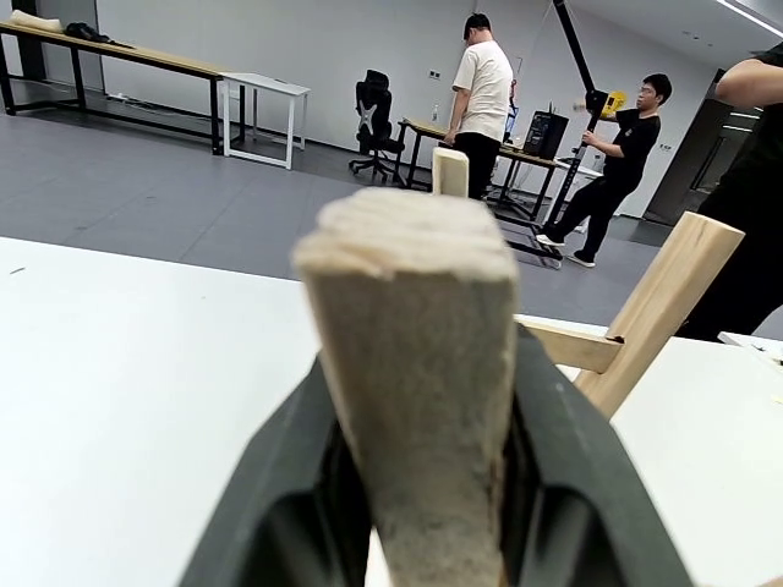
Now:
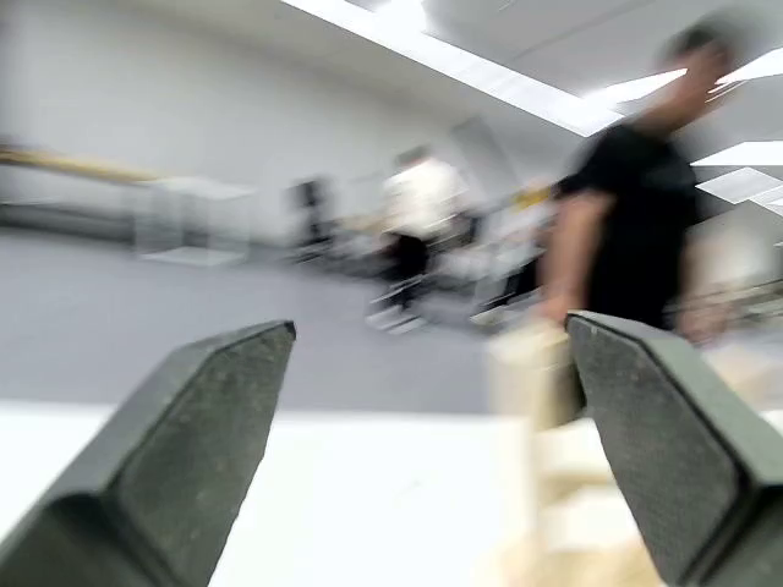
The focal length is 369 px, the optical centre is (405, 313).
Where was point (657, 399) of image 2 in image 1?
on the gripper
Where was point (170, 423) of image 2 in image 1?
on the gripper
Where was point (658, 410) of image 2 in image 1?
on the gripper
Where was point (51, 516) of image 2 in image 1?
on the gripper
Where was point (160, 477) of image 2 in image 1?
on the gripper
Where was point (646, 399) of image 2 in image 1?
on the gripper
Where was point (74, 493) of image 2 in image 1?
on the gripper
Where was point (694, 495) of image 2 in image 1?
on the gripper
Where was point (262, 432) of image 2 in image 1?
on the gripper
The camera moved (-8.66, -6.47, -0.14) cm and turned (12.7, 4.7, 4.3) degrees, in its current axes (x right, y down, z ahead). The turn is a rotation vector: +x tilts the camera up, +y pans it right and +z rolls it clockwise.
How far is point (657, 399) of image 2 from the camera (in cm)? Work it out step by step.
Same point in image 1: it moves with the camera, so can't triangulate
Estimated depth ≈ 6.4 cm
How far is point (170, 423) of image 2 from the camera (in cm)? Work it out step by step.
Same point in image 1: it moves with the camera, so can't triangulate
Estimated depth ≈ 5.5 cm
